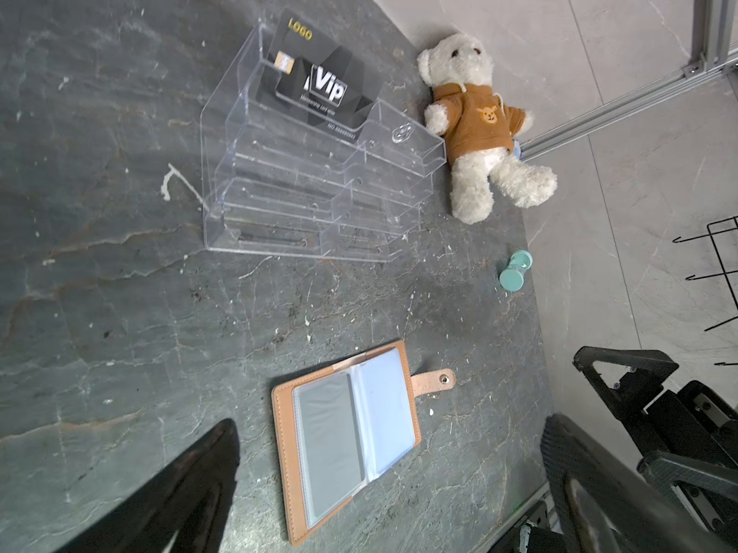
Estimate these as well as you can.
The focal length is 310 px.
Taking the empty pale blue sleeve at (384,406) as the reference, the surface at (726,215) is farther away by 9 inches.
Relative to the camera, the dark grey credit card at (329,87) sits at a depth of 9 inches.
The extra depth of the surface at (685,363) over the surface at (600,509) is 19 inches.
